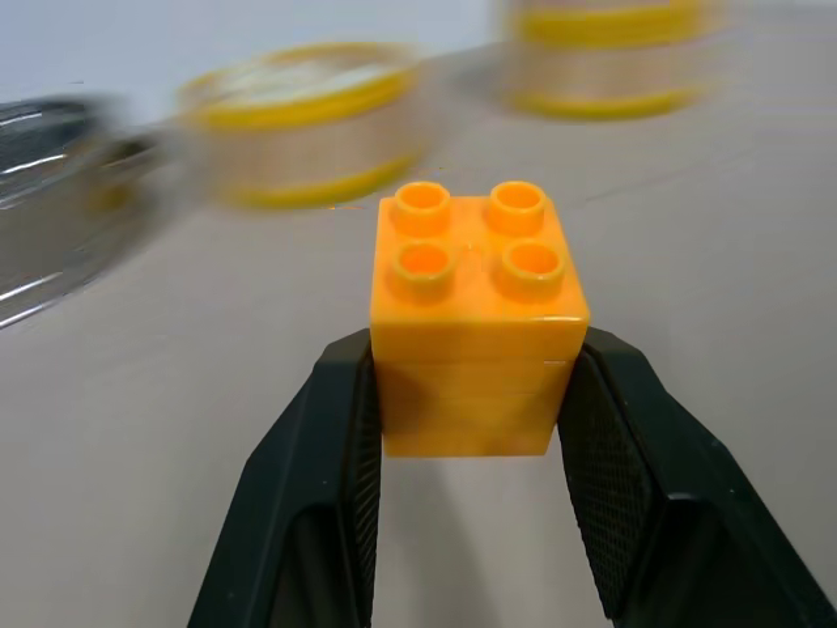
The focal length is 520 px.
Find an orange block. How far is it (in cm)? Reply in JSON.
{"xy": [476, 322], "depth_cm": 7.4}
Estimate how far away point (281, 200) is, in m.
0.316
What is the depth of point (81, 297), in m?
0.288
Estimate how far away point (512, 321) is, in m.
0.073
